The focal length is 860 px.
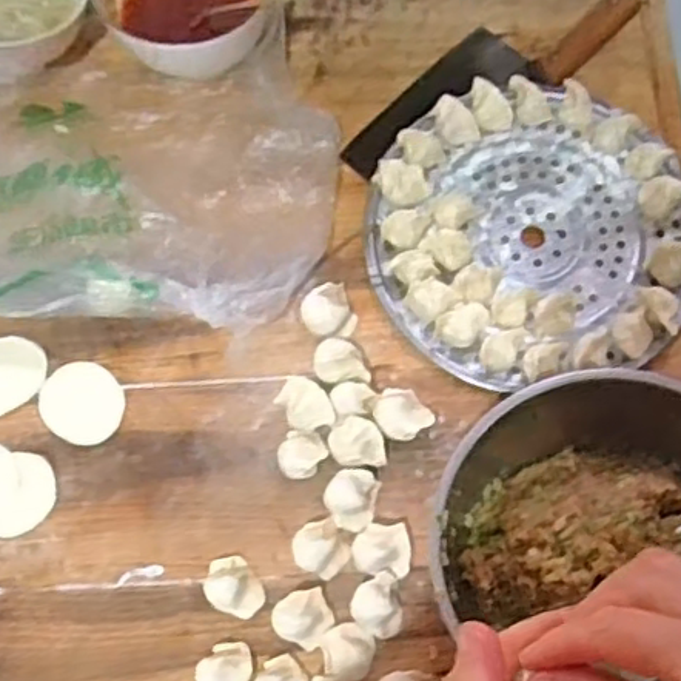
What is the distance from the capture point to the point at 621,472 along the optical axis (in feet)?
1.884

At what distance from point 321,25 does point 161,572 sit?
0.497m

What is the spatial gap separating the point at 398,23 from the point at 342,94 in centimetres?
9.1

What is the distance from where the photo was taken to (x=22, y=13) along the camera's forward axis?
769 mm

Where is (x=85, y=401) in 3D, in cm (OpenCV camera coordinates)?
(-18.9, 5.0, 66.7)

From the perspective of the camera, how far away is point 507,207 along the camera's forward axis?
0.721m

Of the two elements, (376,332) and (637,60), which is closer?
(376,332)

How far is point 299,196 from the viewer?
2.383ft

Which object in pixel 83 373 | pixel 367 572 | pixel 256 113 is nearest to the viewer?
pixel 367 572

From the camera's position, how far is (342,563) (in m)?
0.595

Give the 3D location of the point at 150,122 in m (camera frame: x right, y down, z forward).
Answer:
(-0.147, -0.165, 0.741)

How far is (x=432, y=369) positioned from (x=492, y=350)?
49 mm

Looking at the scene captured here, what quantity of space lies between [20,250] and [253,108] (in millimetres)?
222

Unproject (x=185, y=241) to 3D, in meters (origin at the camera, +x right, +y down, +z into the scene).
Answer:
(-0.111, -0.067, 0.667)

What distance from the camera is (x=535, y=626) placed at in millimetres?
341

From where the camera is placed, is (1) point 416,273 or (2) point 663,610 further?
(1) point 416,273

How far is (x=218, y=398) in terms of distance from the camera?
667 mm

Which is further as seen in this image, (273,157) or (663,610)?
(273,157)

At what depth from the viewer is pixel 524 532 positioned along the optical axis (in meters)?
0.552

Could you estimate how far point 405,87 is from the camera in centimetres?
77.8

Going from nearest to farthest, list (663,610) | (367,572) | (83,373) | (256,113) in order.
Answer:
(663,610) < (367,572) < (83,373) < (256,113)

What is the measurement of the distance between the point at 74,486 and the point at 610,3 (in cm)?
58.8

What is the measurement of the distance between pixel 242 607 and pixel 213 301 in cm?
22.6
